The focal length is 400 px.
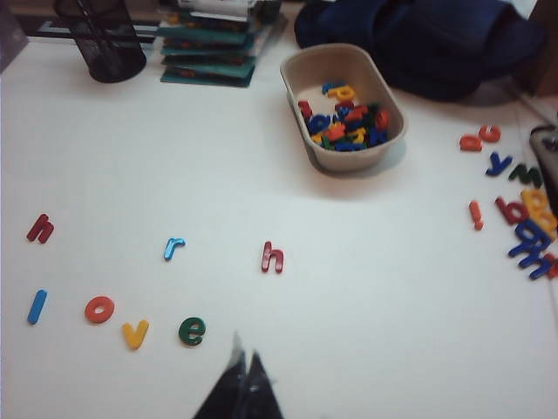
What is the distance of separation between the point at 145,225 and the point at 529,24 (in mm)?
491

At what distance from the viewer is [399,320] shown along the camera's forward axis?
0.353 m

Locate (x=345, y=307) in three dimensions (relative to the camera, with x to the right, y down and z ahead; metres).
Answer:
(0.056, 0.090, 0.361)

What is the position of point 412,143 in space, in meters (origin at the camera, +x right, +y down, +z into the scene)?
(0.154, -0.077, 0.475)

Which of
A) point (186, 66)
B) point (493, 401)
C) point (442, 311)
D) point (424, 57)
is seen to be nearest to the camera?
point (493, 401)

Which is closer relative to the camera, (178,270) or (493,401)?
(493,401)

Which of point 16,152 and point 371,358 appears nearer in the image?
point 371,358

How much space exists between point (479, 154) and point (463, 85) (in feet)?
0.310

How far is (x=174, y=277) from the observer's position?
386mm

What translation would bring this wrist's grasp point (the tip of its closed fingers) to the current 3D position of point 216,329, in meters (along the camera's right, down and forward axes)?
(-0.051, 0.071, 0.259)

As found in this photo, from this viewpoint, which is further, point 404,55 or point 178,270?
point 404,55

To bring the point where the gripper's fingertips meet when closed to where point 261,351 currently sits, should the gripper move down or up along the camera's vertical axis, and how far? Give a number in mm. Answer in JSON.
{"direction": "down", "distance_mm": 86}

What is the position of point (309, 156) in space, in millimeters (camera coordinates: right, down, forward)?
(30, -61, 471)

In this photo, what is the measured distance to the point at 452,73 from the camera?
473 mm

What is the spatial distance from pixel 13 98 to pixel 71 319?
0.372 metres

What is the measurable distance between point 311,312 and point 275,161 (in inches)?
7.45

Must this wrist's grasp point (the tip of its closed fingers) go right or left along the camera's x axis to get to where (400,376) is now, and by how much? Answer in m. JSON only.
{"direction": "right", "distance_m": 0.104}

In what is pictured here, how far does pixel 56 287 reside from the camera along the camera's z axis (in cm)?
38.5

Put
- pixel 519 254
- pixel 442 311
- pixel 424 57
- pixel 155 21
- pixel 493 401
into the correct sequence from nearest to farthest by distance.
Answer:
pixel 493 401 → pixel 442 311 → pixel 519 254 → pixel 424 57 → pixel 155 21

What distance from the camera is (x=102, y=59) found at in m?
0.550

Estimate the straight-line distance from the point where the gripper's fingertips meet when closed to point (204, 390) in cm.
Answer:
26.1

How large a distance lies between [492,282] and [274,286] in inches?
7.98

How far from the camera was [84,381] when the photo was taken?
1.093 ft

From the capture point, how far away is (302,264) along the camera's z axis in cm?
38.9

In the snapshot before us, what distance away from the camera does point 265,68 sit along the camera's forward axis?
1.878 feet

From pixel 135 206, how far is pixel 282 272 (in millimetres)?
182

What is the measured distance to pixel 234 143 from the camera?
48.9 cm
